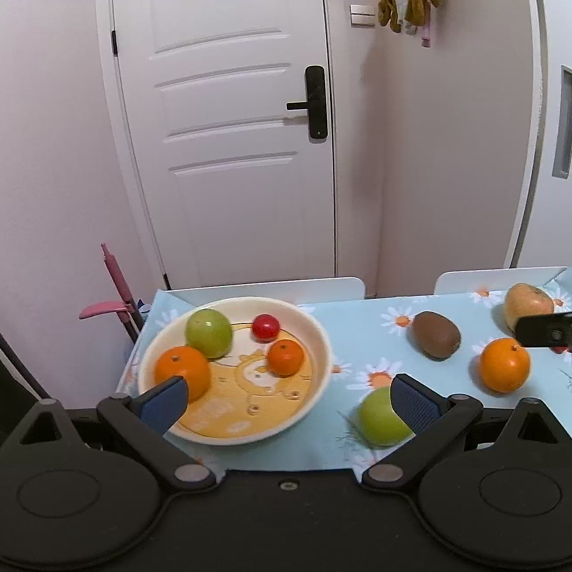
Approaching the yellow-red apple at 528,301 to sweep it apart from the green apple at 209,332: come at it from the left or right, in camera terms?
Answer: left
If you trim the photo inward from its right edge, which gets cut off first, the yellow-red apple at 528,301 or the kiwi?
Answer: the yellow-red apple
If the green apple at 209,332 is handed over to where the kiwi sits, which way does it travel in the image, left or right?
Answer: right
